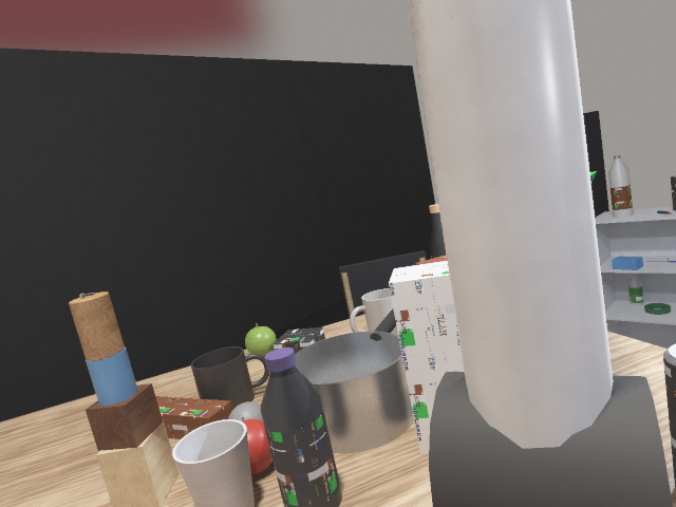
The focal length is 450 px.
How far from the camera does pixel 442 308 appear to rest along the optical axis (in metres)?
0.482

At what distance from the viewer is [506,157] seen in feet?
0.682

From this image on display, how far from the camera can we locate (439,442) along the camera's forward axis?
0.250 m

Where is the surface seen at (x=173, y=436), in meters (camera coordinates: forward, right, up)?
(0.676, -0.249, -0.278)

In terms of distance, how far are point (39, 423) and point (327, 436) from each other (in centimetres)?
68.1

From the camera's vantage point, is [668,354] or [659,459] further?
[668,354]

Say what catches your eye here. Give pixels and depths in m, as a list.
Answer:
- cube (125,420): 0.503 m
- bottle (298,435): 0.437 m
- mug (226,375): 0.714 m
- cylinder (96,326): 0.497 m

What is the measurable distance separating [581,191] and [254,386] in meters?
0.658

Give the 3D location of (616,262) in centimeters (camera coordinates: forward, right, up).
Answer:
(229.3, 143.0, -4.6)

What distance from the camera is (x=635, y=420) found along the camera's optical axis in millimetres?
216

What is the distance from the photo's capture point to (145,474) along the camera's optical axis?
20.22 inches

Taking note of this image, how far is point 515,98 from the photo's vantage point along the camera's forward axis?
202mm

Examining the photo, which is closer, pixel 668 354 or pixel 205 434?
pixel 668 354

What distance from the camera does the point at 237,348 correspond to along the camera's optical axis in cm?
78.0

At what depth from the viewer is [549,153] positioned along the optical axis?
20.6 cm

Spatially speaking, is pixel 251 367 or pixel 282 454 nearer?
pixel 282 454

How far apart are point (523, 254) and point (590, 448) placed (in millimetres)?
100

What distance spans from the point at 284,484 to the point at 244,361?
12.47 inches
